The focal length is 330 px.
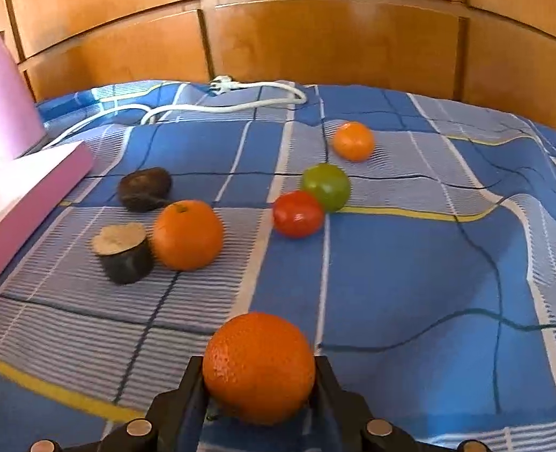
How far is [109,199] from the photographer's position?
0.810ft

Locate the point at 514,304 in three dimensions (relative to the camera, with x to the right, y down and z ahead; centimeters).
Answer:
(12.2, 3.4, 13.4)

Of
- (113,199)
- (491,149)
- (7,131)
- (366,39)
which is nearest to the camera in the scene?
(113,199)

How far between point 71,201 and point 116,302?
0.15 meters

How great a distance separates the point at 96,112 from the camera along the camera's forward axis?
480 mm

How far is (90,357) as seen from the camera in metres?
0.13

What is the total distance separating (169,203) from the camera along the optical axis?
23.3 cm

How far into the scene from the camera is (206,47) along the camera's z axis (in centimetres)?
45.2

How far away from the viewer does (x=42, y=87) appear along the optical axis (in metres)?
0.48

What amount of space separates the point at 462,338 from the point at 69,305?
0.20 m

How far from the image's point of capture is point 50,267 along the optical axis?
0.592 ft

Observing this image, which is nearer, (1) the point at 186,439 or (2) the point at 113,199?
(1) the point at 186,439

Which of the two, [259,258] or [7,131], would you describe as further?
[7,131]

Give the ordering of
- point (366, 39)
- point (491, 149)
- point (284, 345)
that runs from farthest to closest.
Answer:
point (366, 39) → point (491, 149) → point (284, 345)

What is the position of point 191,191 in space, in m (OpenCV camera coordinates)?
(-0.065, -0.028, 0.246)

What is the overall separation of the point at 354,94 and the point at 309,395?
0.40m

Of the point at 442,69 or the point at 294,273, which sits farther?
the point at 442,69

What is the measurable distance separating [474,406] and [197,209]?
16.1 centimetres

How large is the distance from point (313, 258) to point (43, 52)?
62.7 cm

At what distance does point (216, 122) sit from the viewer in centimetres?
33.4

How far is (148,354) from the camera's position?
130mm

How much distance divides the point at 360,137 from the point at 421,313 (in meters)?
0.17

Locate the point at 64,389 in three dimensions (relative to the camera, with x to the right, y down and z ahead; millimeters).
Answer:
(-96, 70, 112)
